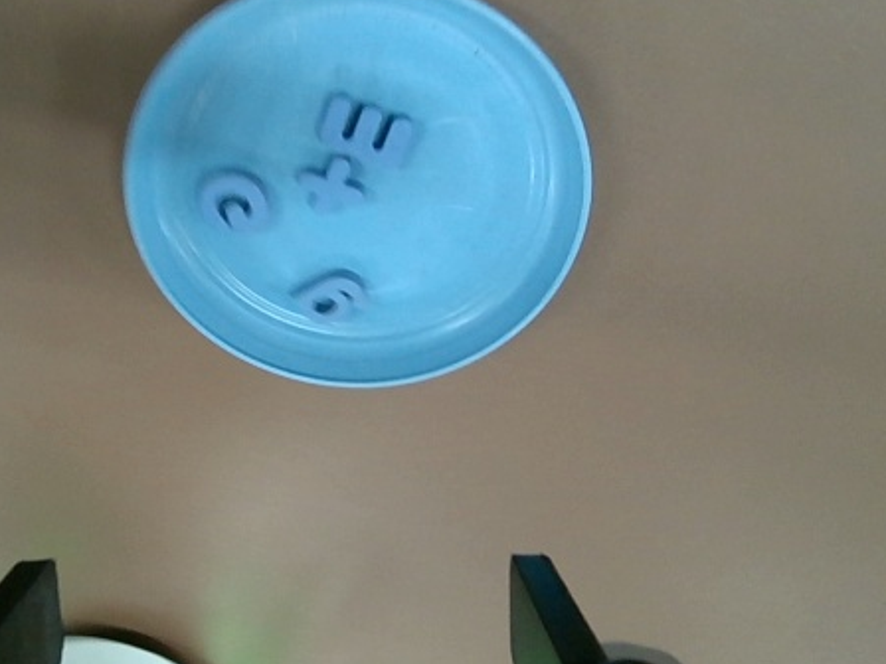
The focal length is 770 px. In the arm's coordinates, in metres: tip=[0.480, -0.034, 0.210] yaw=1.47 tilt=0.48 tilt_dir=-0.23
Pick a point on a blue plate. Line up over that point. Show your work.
Blue plate: at (358, 188)
Where the gripper would land: (333, 167)
Gap right in the picture ≈ 0.011 m
Gap up in the picture ≈ -0.010 m
Picture right, in the arm's axes = (cos(yaw), sin(yaw)) = (cos(1.47), sin(1.47)) = (0.101, 0.995)
Picture up, in the arm's axes = (-sin(yaw), cos(yaw)) = (-0.995, 0.101)
Move = gap right × picture right + gap up × picture up = 0.011 × (0.101, 0.995) + (-0.010) × (-0.995, 0.101) = (0.011, 0.010) m
Goal = tip + move = (0.480, -0.034) + (0.011, 0.010) = (0.491, -0.024) m
Length of the move = √(0.011² + 0.010²) = 0.015 m
Lined up to begin with (within 0.02 m)? 0.015 < 0.02, so yes
